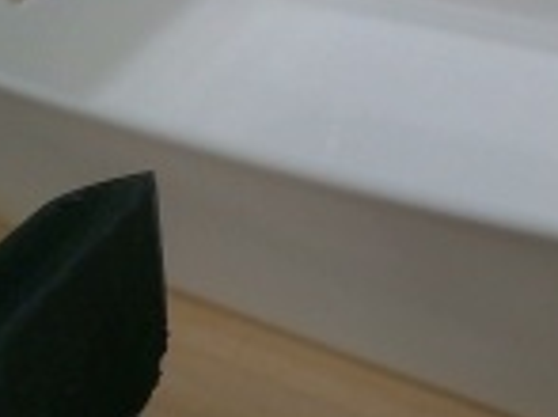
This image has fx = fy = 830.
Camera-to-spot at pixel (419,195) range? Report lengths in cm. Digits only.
16.3
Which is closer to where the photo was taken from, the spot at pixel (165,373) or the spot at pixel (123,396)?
spot at pixel (123,396)
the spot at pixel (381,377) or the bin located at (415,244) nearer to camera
bin located at (415,244)
